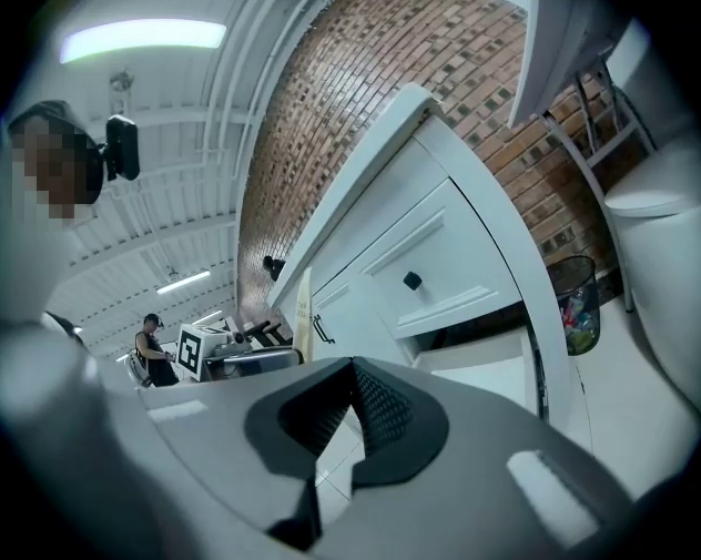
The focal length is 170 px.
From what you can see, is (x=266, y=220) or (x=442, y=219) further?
(x=266, y=220)

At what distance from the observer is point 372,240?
0.339m

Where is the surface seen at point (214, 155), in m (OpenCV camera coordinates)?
(-1.690, -1.530, 1.436)

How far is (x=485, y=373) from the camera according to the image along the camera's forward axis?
261mm

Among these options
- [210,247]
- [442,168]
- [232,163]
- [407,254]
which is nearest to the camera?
[442,168]

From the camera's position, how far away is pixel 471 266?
22.9cm

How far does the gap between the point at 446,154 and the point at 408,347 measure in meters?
0.415

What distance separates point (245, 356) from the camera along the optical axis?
0.189 m

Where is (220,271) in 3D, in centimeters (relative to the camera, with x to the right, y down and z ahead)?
(-316.6, -20.4, 347.8)

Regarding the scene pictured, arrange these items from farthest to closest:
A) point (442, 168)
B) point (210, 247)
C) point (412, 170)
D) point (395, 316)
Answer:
point (210, 247) > point (395, 316) > point (412, 170) > point (442, 168)

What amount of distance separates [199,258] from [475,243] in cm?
451.6

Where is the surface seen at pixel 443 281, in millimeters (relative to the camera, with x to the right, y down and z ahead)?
(161, 2, 269)

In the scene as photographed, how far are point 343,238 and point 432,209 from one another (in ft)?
0.702

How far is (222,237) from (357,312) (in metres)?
3.730

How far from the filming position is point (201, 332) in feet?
0.624

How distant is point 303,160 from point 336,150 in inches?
13.20

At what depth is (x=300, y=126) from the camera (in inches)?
35.66

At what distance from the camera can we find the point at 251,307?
12.355ft

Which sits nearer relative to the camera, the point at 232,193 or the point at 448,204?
the point at 448,204

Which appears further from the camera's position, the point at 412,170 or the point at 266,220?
the point at 266,220

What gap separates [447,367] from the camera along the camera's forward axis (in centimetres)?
34.5

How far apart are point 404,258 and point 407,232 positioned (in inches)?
2.01

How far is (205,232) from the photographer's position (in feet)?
8.184
